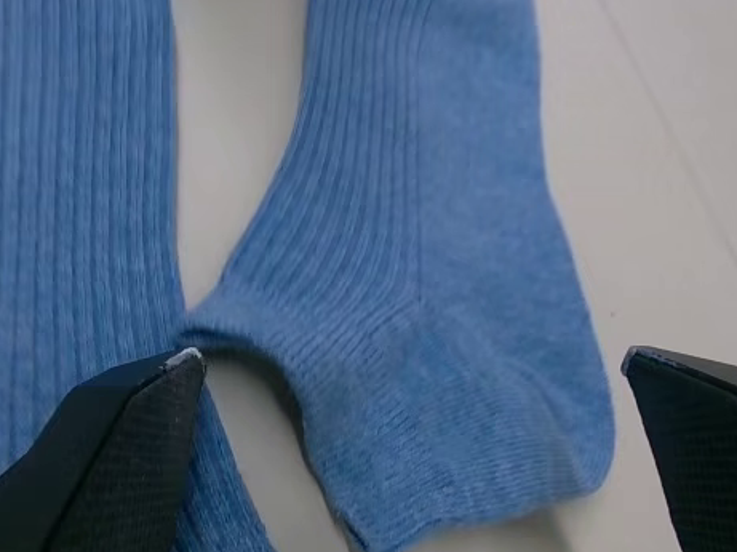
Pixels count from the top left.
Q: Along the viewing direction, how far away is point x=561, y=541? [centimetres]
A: 12.6 cm
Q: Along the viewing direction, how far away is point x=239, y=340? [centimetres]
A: 10.9 cm
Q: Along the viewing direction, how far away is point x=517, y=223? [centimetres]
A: 16.3 cm
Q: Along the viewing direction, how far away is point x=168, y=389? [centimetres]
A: 8.1 cm
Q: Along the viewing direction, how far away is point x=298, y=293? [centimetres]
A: 12.0 cm
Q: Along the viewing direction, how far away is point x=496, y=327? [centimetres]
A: 14.2 cm
